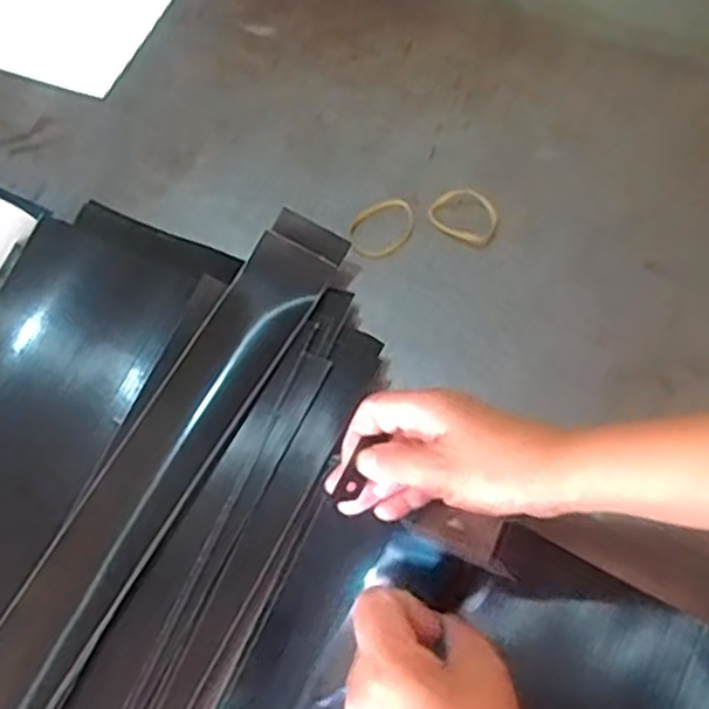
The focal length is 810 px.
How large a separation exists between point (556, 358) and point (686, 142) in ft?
0.67

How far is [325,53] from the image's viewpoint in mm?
652

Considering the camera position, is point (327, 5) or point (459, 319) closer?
point (459, 319)

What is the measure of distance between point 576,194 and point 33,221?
0.39 meters

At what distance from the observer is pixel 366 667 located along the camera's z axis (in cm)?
37.6

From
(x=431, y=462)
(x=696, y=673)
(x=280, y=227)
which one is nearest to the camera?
(x=431, y=462)

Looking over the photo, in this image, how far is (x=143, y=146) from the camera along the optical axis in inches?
25.02

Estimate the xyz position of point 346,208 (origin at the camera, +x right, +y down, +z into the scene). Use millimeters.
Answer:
(-5, -108, 600)

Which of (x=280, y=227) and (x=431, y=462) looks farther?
(x=280, y=227)

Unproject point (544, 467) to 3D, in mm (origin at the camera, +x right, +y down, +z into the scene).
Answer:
(97, 57, 412)

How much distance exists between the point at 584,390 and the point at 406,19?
13.43 inches

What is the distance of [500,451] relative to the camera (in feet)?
1.38

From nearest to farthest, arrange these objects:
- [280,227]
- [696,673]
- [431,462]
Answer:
[431,462] < [280,227] < [696,673]

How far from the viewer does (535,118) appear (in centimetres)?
62.0

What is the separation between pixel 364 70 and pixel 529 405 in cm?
30.1

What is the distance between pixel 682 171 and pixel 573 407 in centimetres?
20.7

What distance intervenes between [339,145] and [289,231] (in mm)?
104

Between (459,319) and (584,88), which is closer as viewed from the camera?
(459,319)

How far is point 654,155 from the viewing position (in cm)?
60.4

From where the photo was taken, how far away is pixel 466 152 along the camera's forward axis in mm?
613

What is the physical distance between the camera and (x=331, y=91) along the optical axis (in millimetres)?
641

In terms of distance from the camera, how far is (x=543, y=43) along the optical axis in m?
0.65

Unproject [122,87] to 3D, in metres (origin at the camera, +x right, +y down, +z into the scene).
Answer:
(-0.187, -0.216, 0.655)
